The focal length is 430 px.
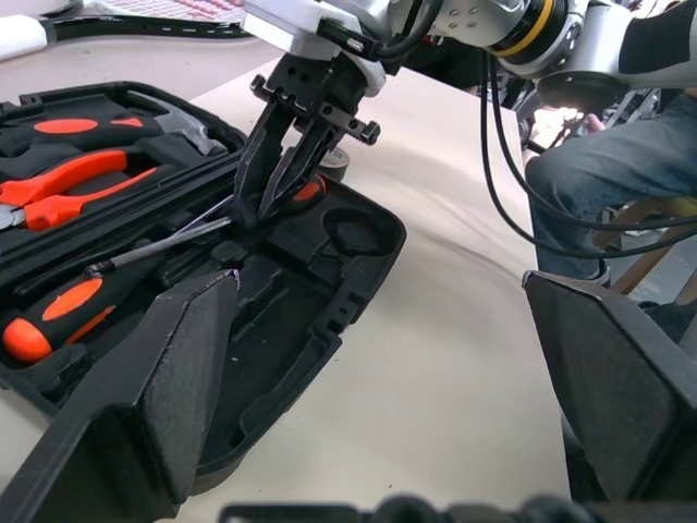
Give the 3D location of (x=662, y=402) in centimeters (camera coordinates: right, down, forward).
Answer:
(4.5, 2.0, 6.1)

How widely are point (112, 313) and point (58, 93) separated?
7.72 inches

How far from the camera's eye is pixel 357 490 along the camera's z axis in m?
0.189

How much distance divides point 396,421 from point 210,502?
97 mm

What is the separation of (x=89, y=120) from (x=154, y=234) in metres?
0.118

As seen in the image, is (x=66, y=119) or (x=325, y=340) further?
(x=66, y=119)

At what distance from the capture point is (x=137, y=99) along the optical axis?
1.099ft

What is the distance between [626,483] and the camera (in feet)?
0.222

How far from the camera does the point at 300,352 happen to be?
0.220m

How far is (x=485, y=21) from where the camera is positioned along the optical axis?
272mm

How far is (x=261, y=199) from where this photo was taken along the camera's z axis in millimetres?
273

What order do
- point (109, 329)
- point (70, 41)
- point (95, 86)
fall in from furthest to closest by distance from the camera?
point (70, 41), point (95, 86), point (109, 329)

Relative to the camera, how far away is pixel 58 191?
247mm

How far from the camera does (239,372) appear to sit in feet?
0.674

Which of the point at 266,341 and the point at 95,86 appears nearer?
the point at 266,341

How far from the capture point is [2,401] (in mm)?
170

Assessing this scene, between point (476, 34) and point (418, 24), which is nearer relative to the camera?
point (418, 24)

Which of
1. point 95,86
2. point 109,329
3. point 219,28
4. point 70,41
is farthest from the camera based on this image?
point 219,28

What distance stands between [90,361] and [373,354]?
142mm

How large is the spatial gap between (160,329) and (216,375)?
0.076ft

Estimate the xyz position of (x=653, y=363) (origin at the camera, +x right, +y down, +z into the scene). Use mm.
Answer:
(46, 15, 63)

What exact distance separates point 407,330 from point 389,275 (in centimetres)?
5.1

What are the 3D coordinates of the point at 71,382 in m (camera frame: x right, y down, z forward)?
(-0.115, 0.050, 0.175)
